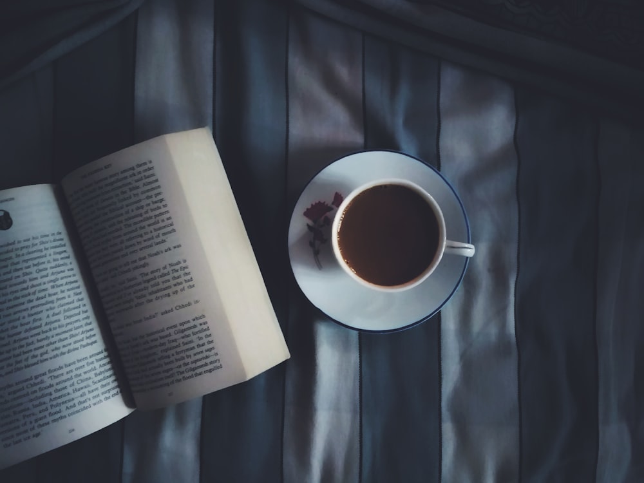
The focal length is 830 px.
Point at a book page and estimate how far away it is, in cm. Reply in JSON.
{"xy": [153, 277], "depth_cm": 61.7}
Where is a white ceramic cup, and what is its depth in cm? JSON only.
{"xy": [439, 250], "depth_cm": 62.9}
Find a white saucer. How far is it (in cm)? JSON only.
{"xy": [337, 281], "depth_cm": 66.6}
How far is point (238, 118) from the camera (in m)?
0.681
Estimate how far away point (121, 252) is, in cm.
62.0
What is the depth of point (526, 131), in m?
0.685
